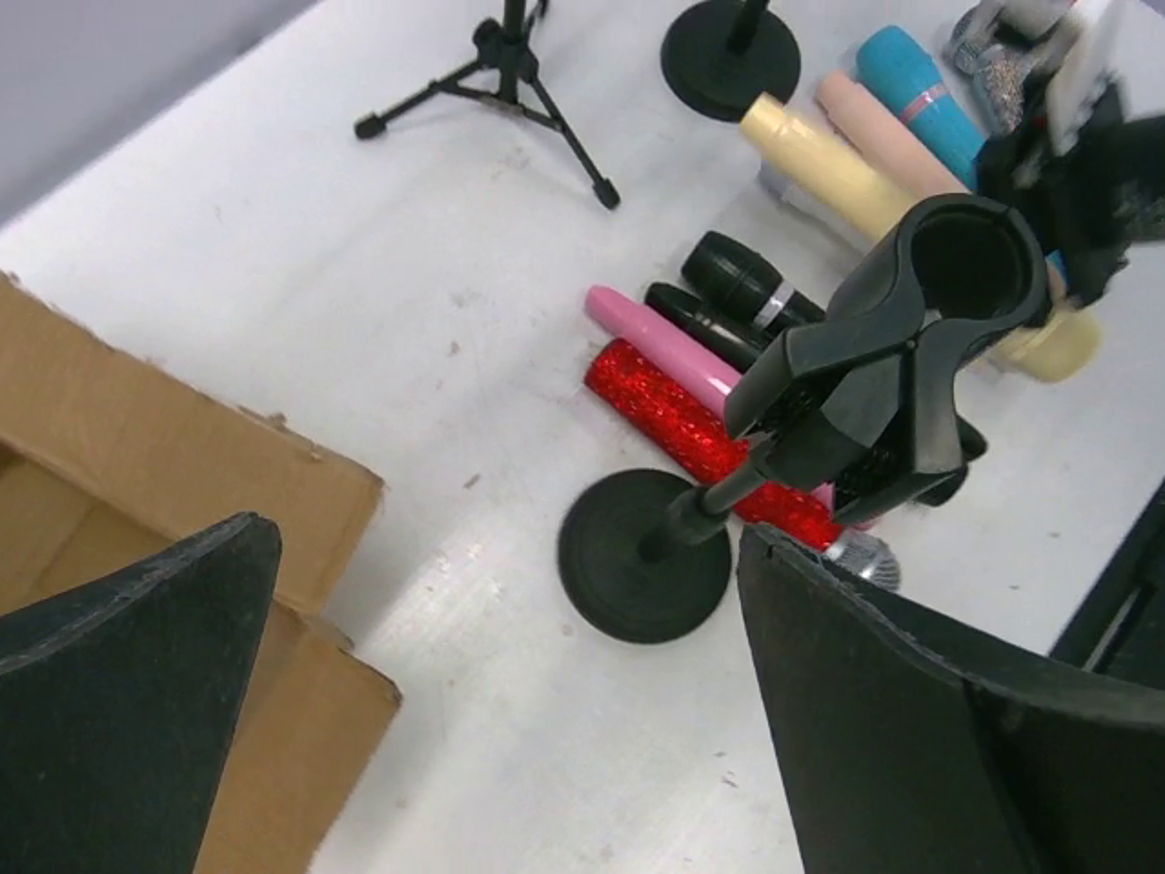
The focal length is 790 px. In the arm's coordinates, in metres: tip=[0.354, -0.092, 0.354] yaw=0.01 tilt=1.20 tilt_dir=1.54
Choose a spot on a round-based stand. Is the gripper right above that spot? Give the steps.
Round-based stand: pixel (645, 599)
Spot straight below the gripper: (473, 647)
Error right in the picture ≈ 0.103 m
Error up in the picture ≈ 0.028 m
Picture right, in the arm's axes = (cos(yaw), sin(yaw)) = (cos(0.01), sin(0.01)) = (1.000, 0.010)
Picture up, in the arm's axes = (-sin(yaw), cos(yaw)) = (-0.010, 1.000)
Move = error right × picture right + error up × picture up = 0.103 × (1.000, 0.010) + 0.028 × (-0.010, 1.000) = (0.103, 0.029) m
Goal = tip + move = (0.354, -0.092) + (0.103, 0.029) = (0.457, -0.063) m
Distance to move = √(0.103² + 0.029²) = 0.107 m
Lined up (within 0.02 m)? 0.107 ≥ 0.02, so no
